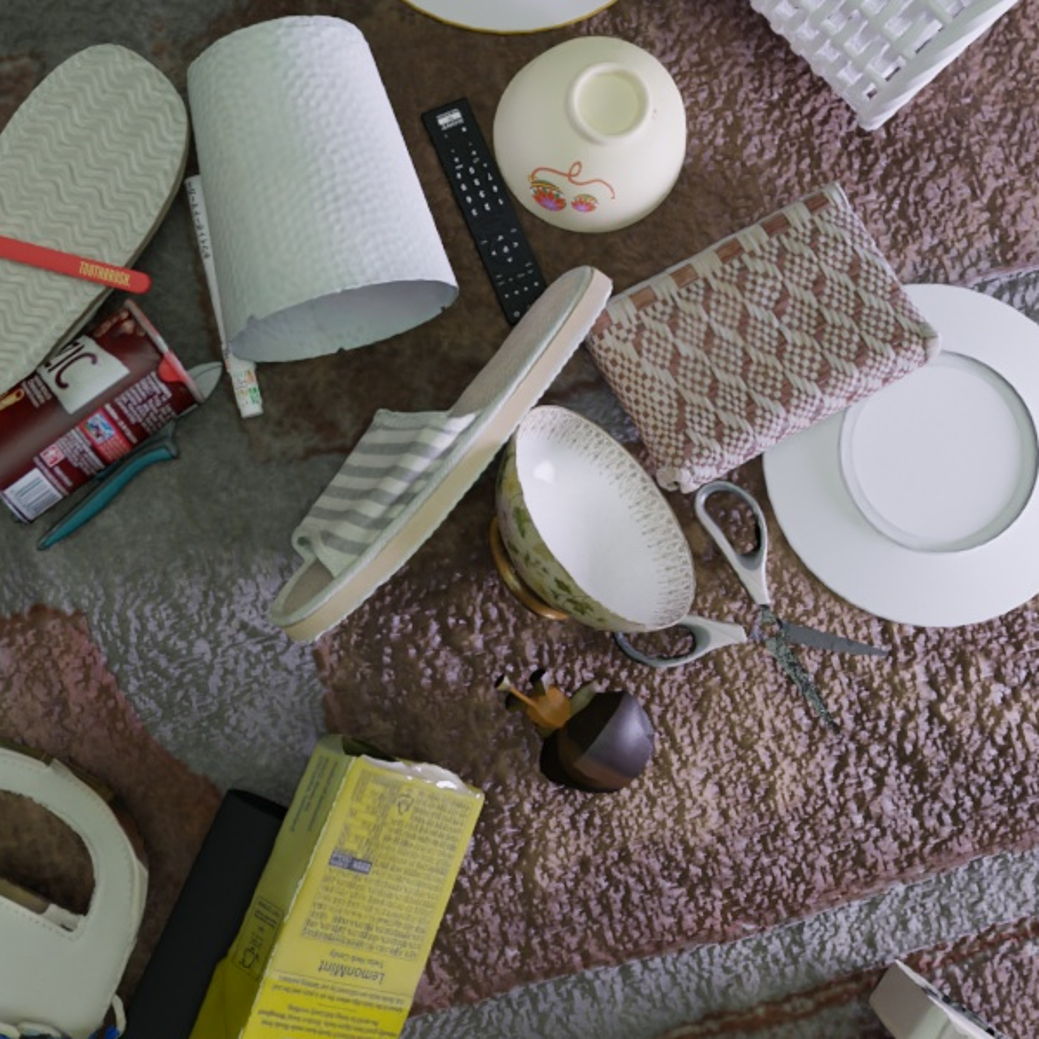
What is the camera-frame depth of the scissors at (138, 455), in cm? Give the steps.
Edges: (215, 362), (47, 549)
True size across the line of sight ≈ 14.7 cm
Size in the image = √((215 - 47)² + (549 - 362)²) = 251 px
Focal length ≈ 1590 px
Depth = focal length · true size / size in the image = 1590 · 14.7 / 251 = 93.1 cm
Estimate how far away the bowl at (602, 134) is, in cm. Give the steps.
Edges: (589, 36), (589, 234)
True size across the line of sight ≈ 11.6 cm
Size in the image = 234 - 36 = 198 px
Depth = focal length · true size / size in the image = 1590 · 11.6 / 198 = 93.2 cm
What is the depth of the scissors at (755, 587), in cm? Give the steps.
Edges: (701, 487), (836, 731)
True size across the line of sight ≈ 16.5 cm
Size in the image = √((836 - 701)² + (731 - 487)²) = 279 px
Depth = focal length · true size / size in the image = 1590 · 16.5 / 279 = 94.0 cm
